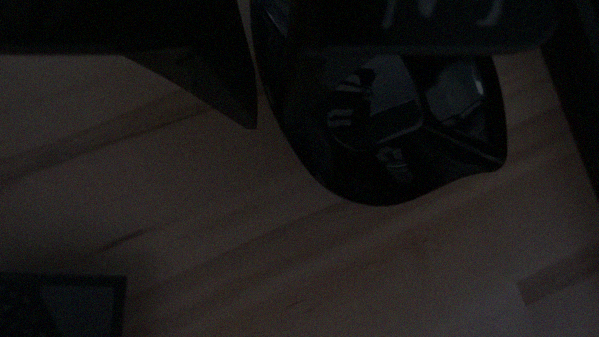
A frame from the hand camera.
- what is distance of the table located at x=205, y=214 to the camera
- It's roughly 4.8 inches from the lens.
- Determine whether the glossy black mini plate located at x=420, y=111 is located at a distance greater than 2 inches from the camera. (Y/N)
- Y.
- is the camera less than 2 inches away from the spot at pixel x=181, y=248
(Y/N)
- N.
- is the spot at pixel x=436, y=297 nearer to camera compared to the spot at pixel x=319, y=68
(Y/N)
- N.
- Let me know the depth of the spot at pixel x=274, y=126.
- 5.0 inches, roughly.
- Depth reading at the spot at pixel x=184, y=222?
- Its depth is about 4.8 inches.
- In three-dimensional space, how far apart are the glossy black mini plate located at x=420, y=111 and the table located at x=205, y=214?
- Straight line: 3.6 inches.
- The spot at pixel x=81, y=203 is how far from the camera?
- Maybe 4.6 inches.
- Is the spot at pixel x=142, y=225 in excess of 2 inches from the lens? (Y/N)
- Y.
